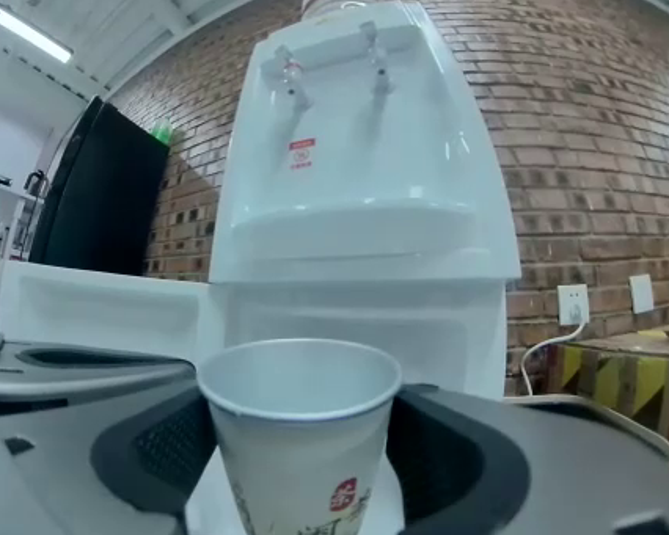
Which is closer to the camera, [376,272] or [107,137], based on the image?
[376,272]

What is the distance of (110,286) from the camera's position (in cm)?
18.8

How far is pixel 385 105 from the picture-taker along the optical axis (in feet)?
0.837

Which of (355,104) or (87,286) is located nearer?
(87,286)

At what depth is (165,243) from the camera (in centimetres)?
75.2

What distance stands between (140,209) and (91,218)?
20.3 centimetres

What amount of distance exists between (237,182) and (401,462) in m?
0.281

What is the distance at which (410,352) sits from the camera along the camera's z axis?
8.57 inches

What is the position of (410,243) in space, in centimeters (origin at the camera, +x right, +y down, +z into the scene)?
(5.9, -1.8, 18.1)

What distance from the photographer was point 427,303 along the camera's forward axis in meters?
0.217

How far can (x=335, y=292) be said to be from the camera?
0.779 ft

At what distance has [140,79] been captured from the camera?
1.291 meters

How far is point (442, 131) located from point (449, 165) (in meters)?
0.044

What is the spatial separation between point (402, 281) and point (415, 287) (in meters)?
0.041

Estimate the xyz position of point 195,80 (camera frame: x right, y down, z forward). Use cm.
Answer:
(-72.4, -103.6, 95.7)

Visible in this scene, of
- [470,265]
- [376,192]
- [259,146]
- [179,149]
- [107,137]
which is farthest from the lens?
[179,149]

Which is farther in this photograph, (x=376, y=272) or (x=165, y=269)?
(x=165, y=269)

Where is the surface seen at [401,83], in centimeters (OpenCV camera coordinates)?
(9.0, -22.8, 25.3)

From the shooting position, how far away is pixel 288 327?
9.68 inches

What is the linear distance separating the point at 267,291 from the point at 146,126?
152.9cm

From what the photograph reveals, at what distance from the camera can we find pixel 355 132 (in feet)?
0.846

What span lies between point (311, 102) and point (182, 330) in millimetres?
340

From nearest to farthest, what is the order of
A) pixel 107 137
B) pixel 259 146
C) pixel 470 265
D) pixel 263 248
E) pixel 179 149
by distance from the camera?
pixel 470 265 < pixel 263 248 < pixel 259 146 < pixel 107 137 < pixel 179 149
